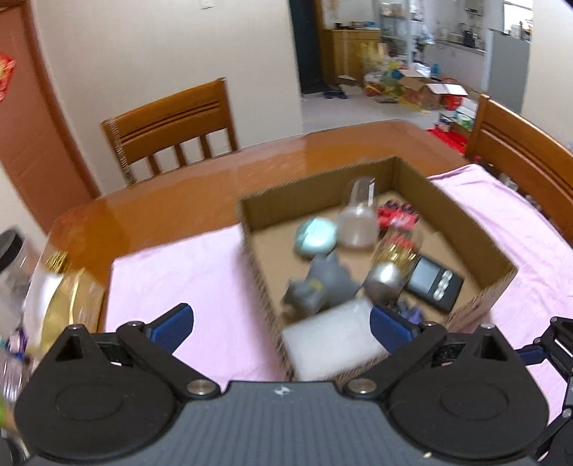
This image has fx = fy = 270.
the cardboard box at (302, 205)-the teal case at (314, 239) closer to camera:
The teal case
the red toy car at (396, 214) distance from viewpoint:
0.33 m
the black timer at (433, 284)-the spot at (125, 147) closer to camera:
The black timer at (433, 284)
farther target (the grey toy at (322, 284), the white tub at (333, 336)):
The grey toy
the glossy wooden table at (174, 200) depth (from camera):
0.48 m
